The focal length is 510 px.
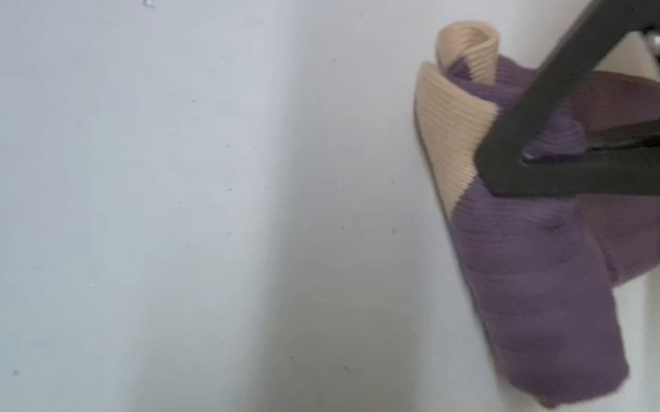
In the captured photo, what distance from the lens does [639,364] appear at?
0.219m

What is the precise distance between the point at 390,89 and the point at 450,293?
0.226 ft

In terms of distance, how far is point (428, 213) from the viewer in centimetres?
17.5

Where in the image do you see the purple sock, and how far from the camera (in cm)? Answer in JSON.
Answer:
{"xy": [538, 292], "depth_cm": 15.3}

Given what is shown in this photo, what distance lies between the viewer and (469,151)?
156mm

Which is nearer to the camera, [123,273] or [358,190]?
[123,273]

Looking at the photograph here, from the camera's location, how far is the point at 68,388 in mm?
138

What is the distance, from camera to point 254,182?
153mm

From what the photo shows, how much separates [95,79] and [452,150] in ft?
0.307

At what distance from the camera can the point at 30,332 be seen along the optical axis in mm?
135

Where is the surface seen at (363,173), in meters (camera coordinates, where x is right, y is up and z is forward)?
(0.012, 0.010, 0.165)

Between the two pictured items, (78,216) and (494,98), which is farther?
(494,98)

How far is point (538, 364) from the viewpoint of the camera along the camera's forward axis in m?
0.158

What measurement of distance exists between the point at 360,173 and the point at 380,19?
0.048 metres

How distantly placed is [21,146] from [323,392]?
0.094 m

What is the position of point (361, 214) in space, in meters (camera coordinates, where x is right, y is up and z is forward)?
(0.011, -0.002, 0.165)

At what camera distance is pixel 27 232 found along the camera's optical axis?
0.443 feet
